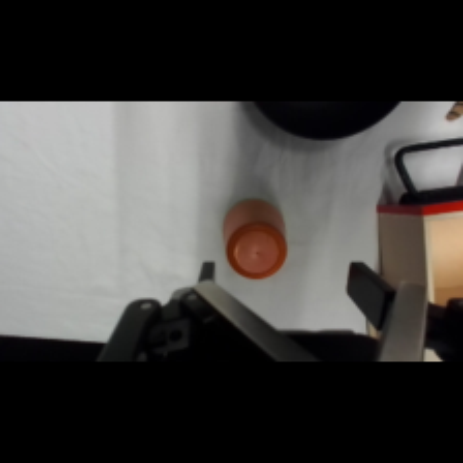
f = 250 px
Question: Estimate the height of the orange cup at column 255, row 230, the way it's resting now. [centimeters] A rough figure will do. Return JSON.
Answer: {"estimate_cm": 9}

